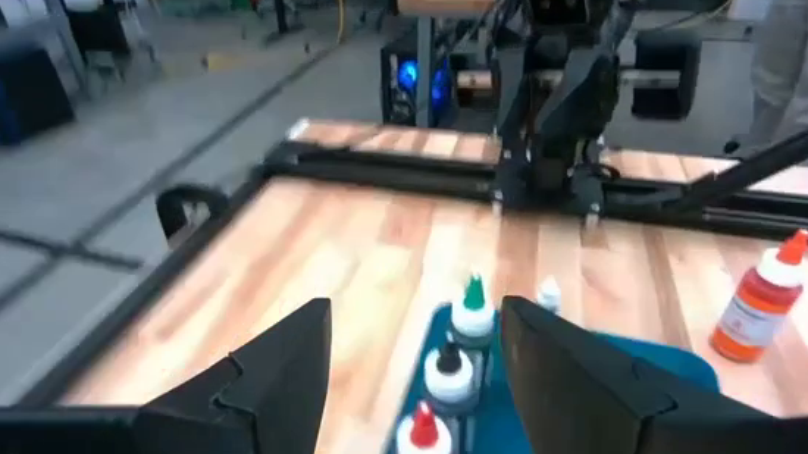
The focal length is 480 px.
Input: What's the lateral misalignment of the orange bottle at (770, 290) relative to the jaws? I need it in centimetres.
Output: Approximately 28.2 cm right.
Input: Along the approach axis, how far is the orange bottle at (770, 290) ahead of the jaws? I need it in centimetres.
Output: Approximately 22.0 cm.
